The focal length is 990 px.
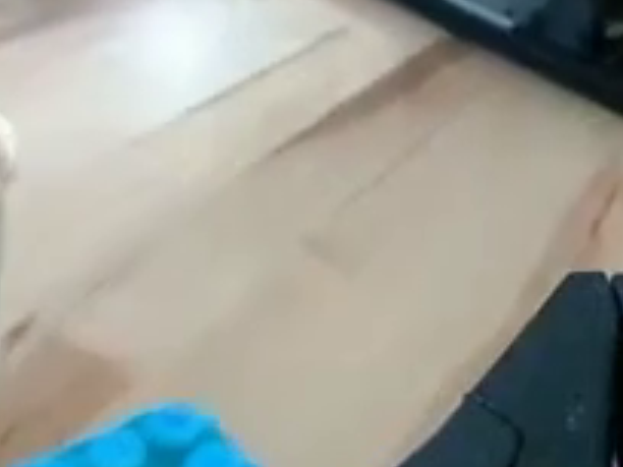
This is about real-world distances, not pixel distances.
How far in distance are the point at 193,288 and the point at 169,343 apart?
1.24 inches

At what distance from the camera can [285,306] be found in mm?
408

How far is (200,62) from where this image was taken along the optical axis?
53.6 cm

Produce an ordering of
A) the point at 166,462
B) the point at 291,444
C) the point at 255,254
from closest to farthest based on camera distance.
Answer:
the point at 166,462 → the point at 291,444 → the point at 255,254

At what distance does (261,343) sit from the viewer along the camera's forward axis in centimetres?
38.9

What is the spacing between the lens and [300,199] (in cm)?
46.3

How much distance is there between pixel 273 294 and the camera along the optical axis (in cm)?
41.1

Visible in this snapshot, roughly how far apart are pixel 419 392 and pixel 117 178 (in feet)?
0.53

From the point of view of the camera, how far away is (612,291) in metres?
0.10

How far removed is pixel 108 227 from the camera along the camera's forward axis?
16.64 inches

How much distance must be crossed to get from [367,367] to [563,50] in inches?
12.04

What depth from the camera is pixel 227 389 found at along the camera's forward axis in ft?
1.21

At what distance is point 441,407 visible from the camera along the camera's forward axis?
38.0 centimetres

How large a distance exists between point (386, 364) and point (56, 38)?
25.2 centimetres

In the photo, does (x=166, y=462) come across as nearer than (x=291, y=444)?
Yes

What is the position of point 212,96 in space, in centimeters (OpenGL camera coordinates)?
(-4.7, 7.0, -51.4)

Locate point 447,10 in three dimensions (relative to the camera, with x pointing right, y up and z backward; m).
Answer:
(0.088, 0.145, -0.631)

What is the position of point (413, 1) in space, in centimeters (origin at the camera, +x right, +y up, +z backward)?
(6.7, 15.3, -64.4)

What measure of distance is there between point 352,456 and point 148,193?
15.3 centimetres

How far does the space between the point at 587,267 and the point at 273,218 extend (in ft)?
0.50

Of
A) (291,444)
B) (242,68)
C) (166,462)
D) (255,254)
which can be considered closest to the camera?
(166,462)

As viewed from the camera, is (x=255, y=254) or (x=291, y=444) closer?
(x=291, y=444)
